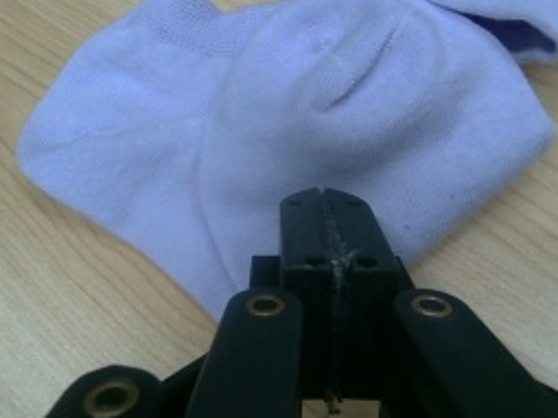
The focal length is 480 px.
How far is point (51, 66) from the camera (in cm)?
14.4
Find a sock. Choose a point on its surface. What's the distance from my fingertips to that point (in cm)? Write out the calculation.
Where the fingertips would meet: pixel (310, 237), depth: about 11.2 cm
Sock: pixel (213, 110), depth: about 10.8 cm
Ahead = object depth - fingertip depth = 10.8 - 11.2 = -0.4 cm
Right of the fingertips: about -2.2 cm
Down from the fingertips: about -2.9 cm
Total distance = sqrt(ahead^2 + right^2 + down^2) = sqrt((-0.4)^2 + (-2.2)^2 + (-2.9)^2) = 3.7 cm
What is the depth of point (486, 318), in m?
0.108
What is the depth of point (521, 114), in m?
0.091
